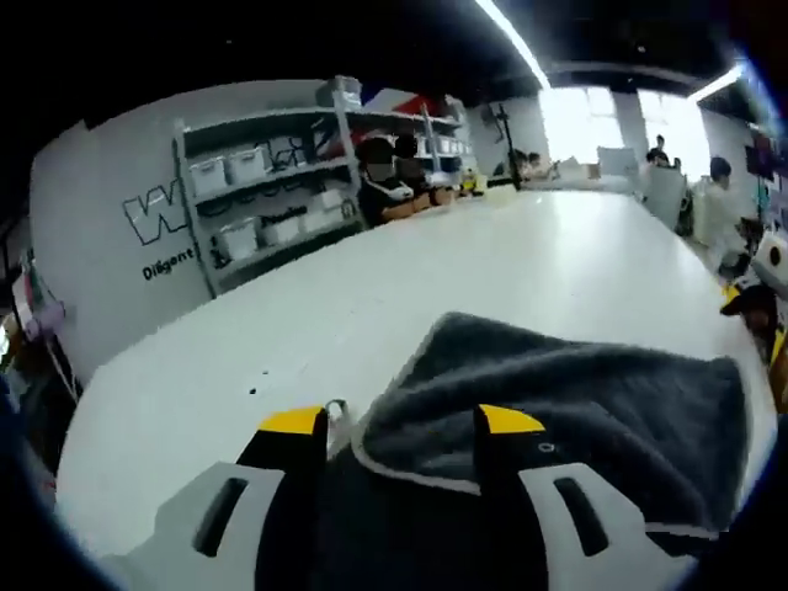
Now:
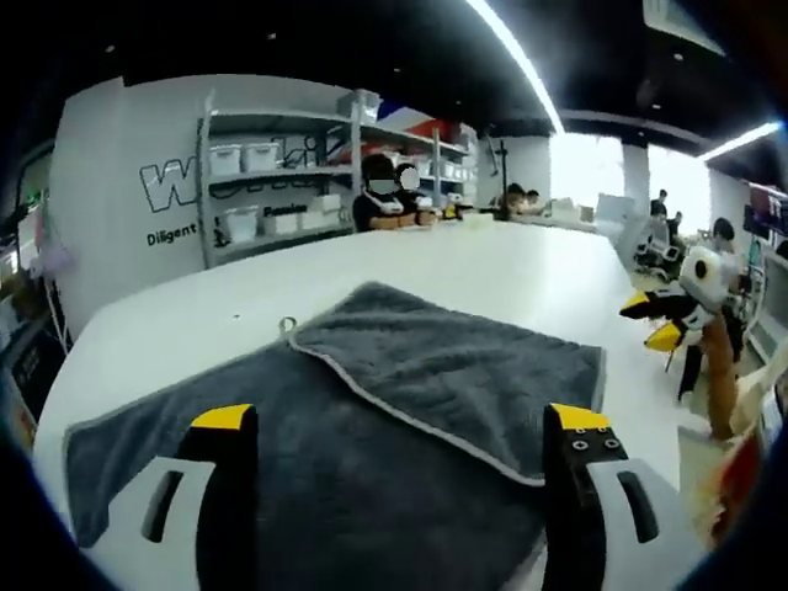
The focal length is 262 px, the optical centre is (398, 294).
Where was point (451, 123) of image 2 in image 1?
[436, 97]
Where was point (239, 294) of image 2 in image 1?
[252, 346]
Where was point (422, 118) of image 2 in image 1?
[406, 96]
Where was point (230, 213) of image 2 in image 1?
[226, 230]
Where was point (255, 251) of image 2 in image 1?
[262, 267]
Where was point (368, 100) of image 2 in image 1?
[348, 86]
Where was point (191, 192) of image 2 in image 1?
[180, 217]
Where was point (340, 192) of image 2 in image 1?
[338, 187]
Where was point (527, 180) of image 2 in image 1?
[522, 143]
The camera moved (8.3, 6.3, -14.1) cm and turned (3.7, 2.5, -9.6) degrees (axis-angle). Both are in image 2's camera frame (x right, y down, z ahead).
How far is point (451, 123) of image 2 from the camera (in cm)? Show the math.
In image 1: (436, 97)
Lens distortion: too large to triangulate
Depth by eye: about 424.1 cm
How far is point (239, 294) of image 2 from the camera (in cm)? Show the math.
In image 1: (252, 346)
Lens distortion: too large to triangulate
Depth by eye: about 49.1 cm
